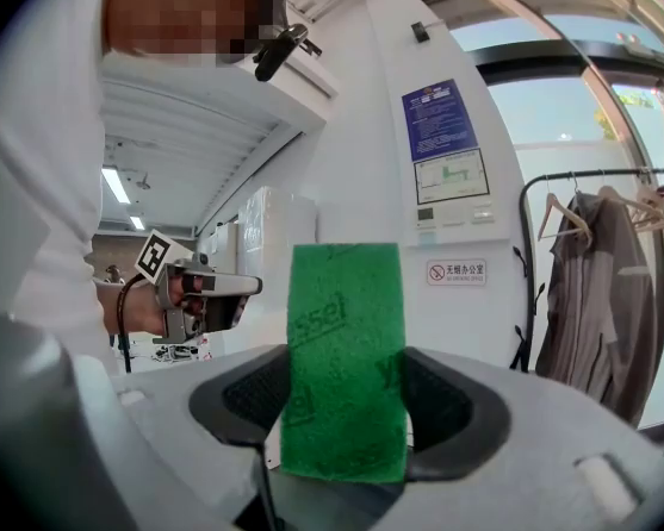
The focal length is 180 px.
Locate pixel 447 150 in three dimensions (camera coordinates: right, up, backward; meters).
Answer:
(0.500, 0.503, -0.605)

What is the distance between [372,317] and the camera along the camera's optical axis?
0.312 feet

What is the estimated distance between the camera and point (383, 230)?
2.900 ft

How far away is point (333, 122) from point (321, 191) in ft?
1.893

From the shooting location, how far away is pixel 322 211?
1.181 metres

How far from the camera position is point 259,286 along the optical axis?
241mm

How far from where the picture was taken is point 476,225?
1.812ft

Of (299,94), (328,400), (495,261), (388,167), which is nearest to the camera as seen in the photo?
(328,400)

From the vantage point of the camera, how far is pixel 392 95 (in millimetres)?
764

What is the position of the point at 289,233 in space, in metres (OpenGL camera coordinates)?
(-0.251, 0.182, -1.025)

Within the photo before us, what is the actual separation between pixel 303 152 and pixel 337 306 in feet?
5.309

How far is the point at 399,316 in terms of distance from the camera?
94mm

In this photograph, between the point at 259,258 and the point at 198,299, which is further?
the point at 259,258

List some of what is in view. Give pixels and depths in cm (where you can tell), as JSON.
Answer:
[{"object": "blue wall poster", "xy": [447, 156], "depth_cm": 60.8}, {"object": "clothes rack", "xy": [526, 254]}]

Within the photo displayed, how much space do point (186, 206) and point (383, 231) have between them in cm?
411.5

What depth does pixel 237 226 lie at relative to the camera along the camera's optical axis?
1.195m

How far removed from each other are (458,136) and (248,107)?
1715mm

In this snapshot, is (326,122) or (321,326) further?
(326,122)
